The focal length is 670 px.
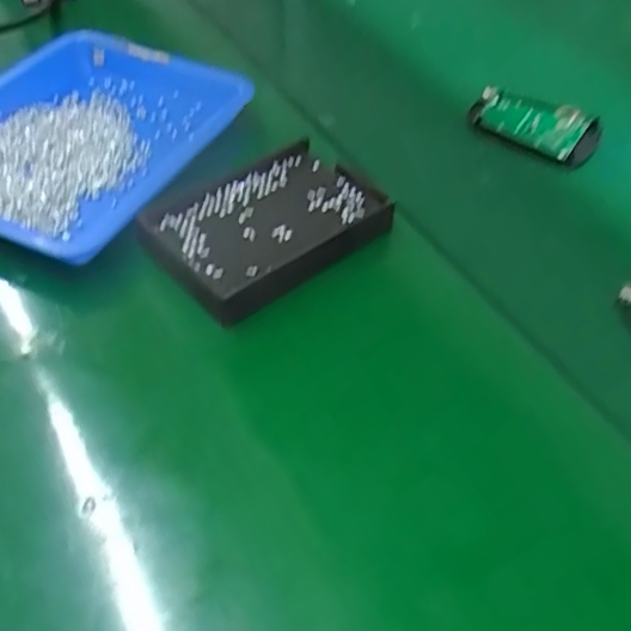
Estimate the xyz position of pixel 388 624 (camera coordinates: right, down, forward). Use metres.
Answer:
(0.030, 0.128, 0.276)

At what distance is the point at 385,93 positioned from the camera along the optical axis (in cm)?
119.8

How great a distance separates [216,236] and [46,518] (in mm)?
189

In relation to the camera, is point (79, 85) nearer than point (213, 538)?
No

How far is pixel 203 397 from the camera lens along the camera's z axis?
341 millimetres

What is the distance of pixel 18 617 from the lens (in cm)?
27.1

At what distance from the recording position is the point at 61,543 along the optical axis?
29.0 centimetres

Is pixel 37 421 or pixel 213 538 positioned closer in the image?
pixel 213 538

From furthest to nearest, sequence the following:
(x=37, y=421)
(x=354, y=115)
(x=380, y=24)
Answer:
(x=354, y=115) → (x=380, y=24) → (x=37, y=421)

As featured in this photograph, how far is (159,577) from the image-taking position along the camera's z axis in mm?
285

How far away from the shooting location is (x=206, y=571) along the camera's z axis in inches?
11.38

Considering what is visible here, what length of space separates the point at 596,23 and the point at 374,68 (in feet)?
1.533

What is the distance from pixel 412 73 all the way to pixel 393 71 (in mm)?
39

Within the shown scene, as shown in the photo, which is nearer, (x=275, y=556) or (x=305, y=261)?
(x=275, y=556)

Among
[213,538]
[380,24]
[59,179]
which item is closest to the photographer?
[213,538]

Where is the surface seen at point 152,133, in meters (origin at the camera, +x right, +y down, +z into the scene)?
(-0.121, -0.135, 0.495)

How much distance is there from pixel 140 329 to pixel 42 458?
8.7 cm

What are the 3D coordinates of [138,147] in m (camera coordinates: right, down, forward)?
(-0.127, -0.120, 0.478)

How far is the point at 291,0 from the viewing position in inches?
42.97

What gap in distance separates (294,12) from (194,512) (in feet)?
3.263

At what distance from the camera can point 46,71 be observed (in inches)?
20.70

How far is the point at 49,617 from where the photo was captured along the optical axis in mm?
273

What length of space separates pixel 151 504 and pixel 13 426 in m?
0.082
